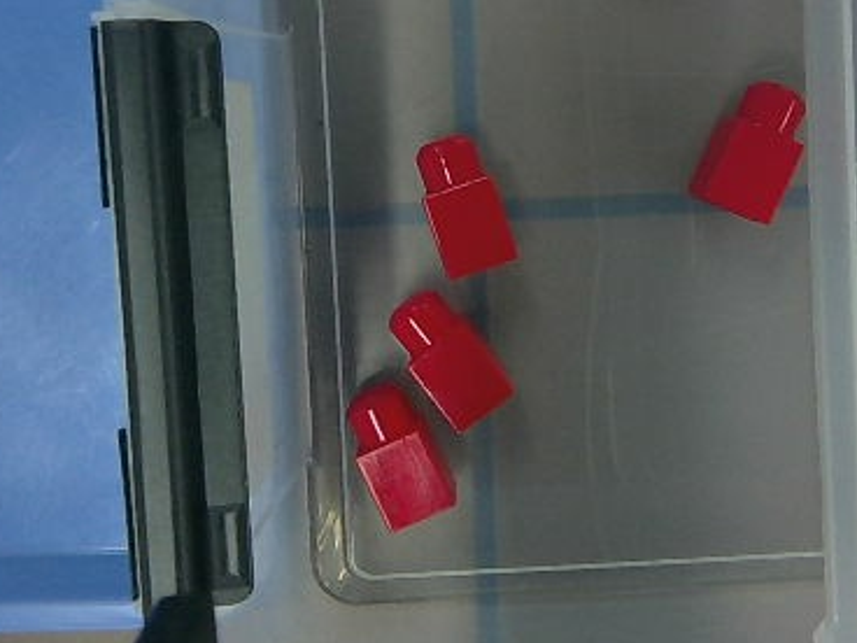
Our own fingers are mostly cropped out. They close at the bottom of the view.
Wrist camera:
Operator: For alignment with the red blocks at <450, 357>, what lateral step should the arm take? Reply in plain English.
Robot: Roughly 1.7 cm left.
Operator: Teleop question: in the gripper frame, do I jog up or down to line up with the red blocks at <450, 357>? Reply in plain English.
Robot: Go down.
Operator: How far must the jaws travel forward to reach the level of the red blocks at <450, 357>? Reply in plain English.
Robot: Something like 29.5 cm.
